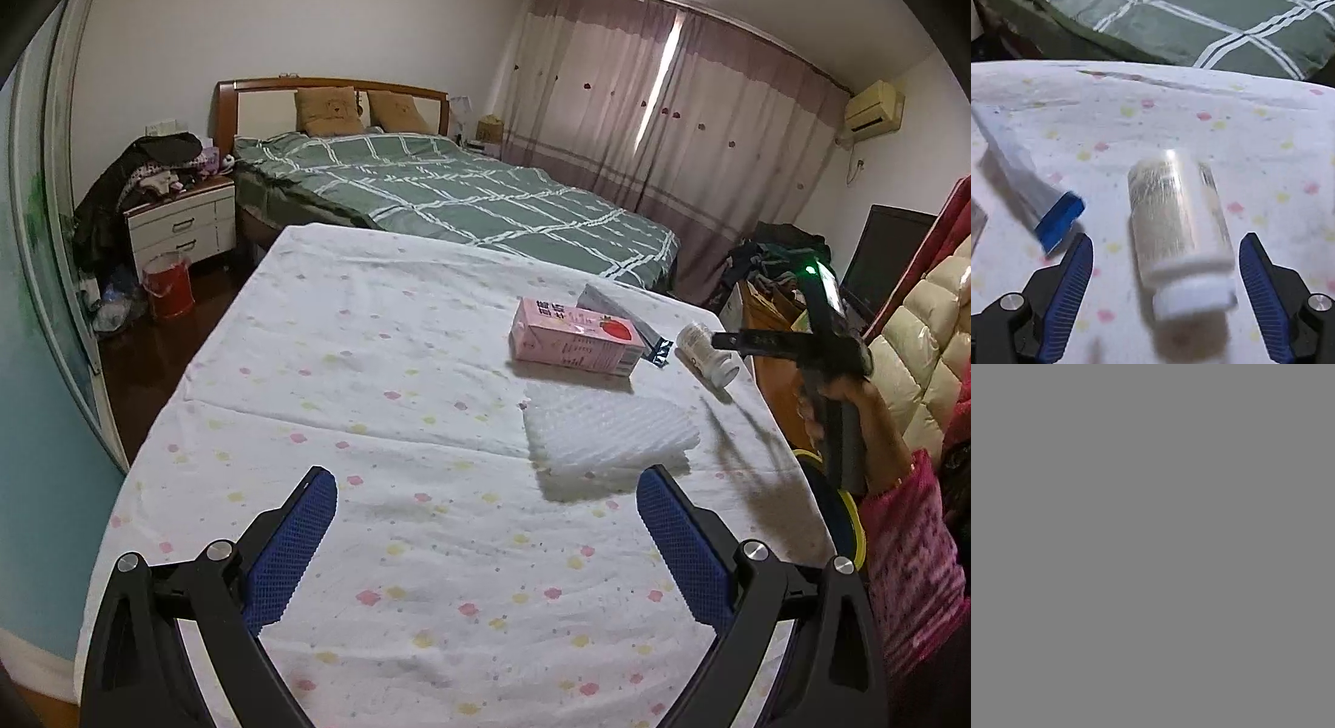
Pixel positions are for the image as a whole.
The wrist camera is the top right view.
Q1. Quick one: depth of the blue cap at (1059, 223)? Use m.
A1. 0.178 m, roughly.

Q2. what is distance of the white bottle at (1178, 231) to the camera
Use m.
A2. Roughly 0.140 m.

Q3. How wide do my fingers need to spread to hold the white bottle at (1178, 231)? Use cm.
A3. Around 4.6 cm, I'd say.

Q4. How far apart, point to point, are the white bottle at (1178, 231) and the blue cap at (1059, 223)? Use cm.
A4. Roughly 7.8 cm.

